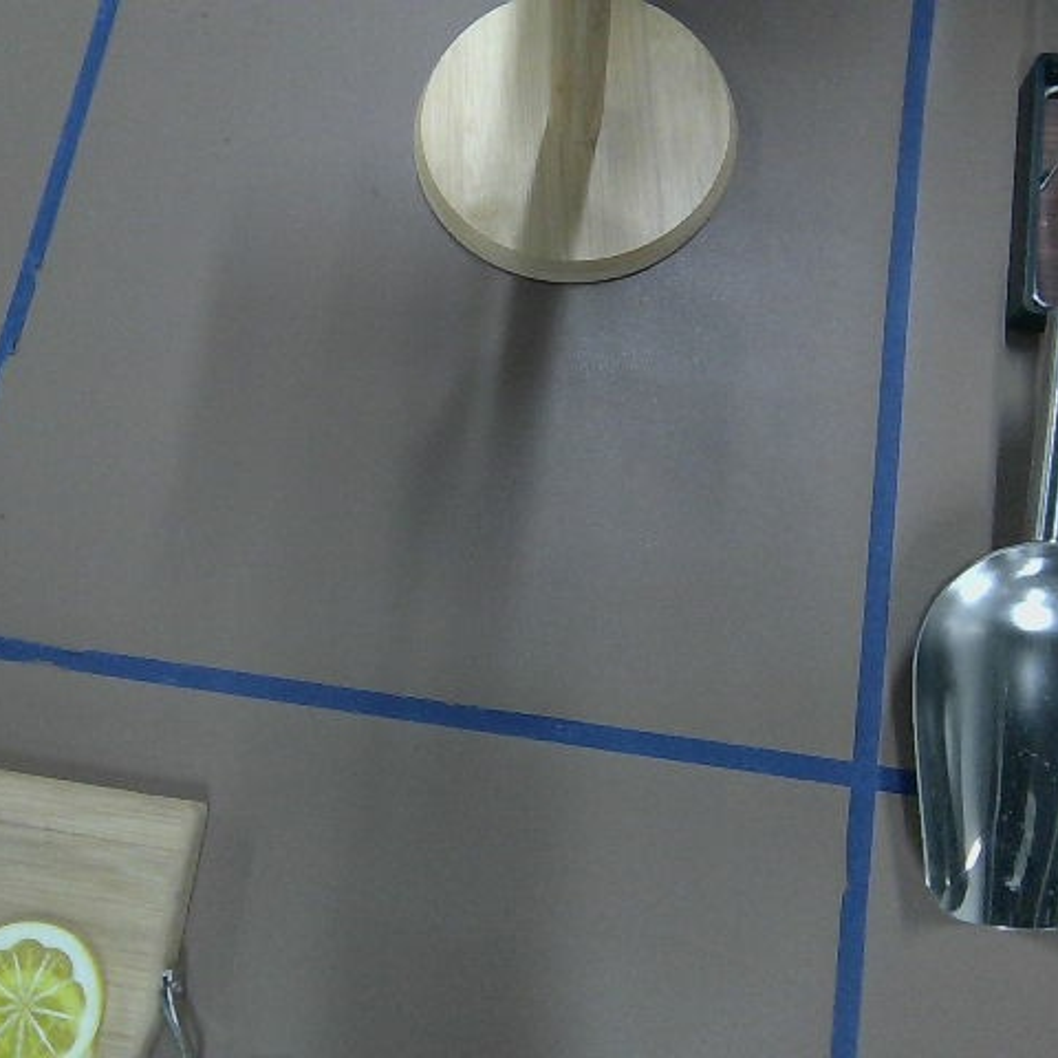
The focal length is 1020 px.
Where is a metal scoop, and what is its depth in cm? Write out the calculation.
Location: (1034, 739)
Edges: (1046, 329), (1046, 929)
Apparent size = 929 − 329 = 600 px
Actual size ≈ 23.1 cm
Depth = focal length × actual size ÷ apparent size = 1020 × 23.1 ÷ 600 = 39.3 cm
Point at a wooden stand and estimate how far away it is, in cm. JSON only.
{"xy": [576, 133], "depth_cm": 46.3}
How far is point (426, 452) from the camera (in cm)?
45.1
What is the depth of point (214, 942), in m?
0.404
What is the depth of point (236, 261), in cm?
47.8
